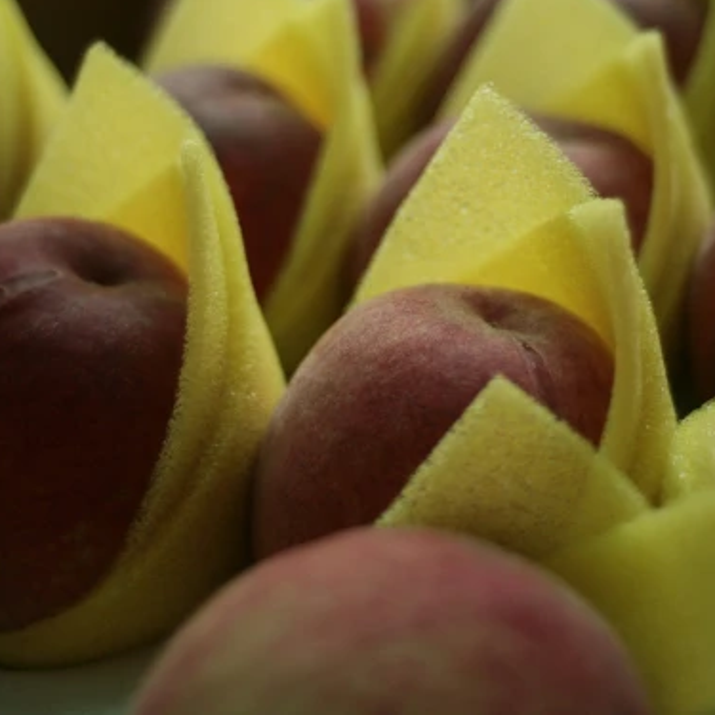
estimated 3D distance, the peach near x=20, y=412 to the yellow foam wrapper near x=220, y=367 - 4 cm
estimated 3D distance, the surface at x=151, y=302 to the surface at x=122, y=553 - 5 cm
estimated 3D distance, the surface at x=614, y=117 to the surface at x=551, y=277 - 8 cm
estimated depth of the peach near x=20, y=412 - 42 cm
the yellow foam wrapper near x=220, y=367 depth estimate - 43 cm
